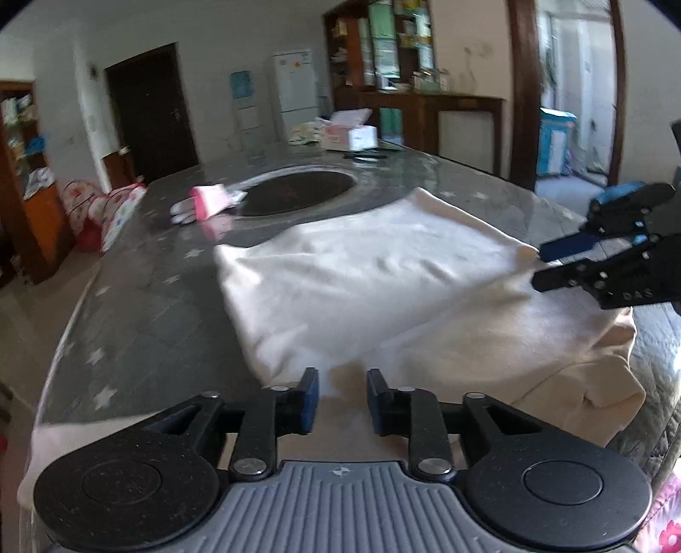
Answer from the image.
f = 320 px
(1) Which of the grey star-patterned table at pixel (x=141, y=306) and pixel (x=402, y=337) is at the greater distance from the camera? Reply in plain English.
Solution: The grey star-patterned table at pixel (x=141, y=306) is more distant.
(2) Calculate the distance from pixel (x=527, y=312) to the grey star-patterned table at pixel (x=141, y=306). (in millimetres) No need to be exact. Reply in plain English.
Solution: It's about 363 millimetres.
(3) how far past pixel (x=582, y=396) is pixel (x=171, y=248), depth-wise
(in millimetres) No need to be exact. Reply in plain English.
Solution: That's about 259 millimetres.
